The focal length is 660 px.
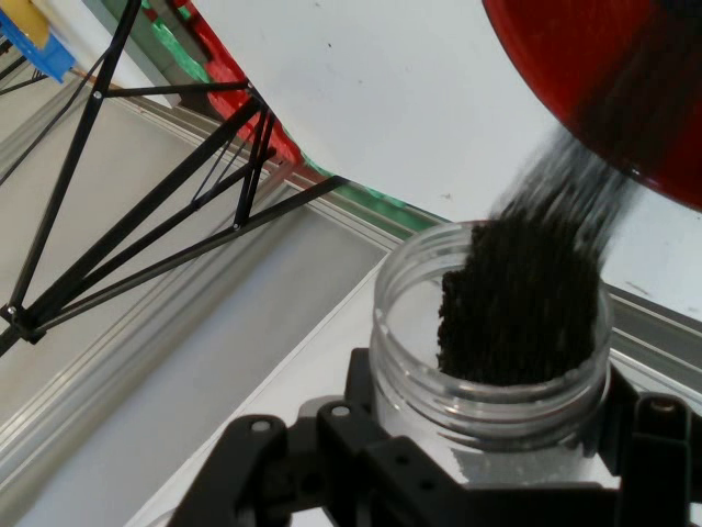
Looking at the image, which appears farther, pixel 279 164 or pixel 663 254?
pixel 279 164

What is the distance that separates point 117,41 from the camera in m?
0.83

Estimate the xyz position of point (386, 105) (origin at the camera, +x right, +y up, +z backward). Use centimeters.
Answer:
(2.9, 12.6, -52.5)

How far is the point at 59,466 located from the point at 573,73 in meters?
1.03

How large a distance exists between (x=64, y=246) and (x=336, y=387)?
110.5cm

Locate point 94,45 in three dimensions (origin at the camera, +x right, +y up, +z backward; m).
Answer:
(-0.538, 0.465, -1.414)

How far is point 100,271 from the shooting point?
3.034 ft

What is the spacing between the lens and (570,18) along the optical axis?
0.24 meters

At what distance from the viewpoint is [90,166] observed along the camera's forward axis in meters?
1.95

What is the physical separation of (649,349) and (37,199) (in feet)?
6.29

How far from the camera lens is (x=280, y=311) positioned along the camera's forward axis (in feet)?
3.31

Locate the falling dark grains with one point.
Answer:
[565, 192]

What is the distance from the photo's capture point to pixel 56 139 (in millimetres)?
2314

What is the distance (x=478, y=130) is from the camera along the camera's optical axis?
0.44 meters

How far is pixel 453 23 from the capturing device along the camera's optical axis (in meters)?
0.38

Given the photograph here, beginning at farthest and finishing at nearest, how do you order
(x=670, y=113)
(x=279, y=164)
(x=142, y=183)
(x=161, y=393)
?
(x=142, y=183) > (x=279, y=164) > (x=161, y=393) > (x=670, y=113)

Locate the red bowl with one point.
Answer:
(559, 66)

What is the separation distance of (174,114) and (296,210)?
0.69 metres

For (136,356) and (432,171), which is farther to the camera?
(136,356)
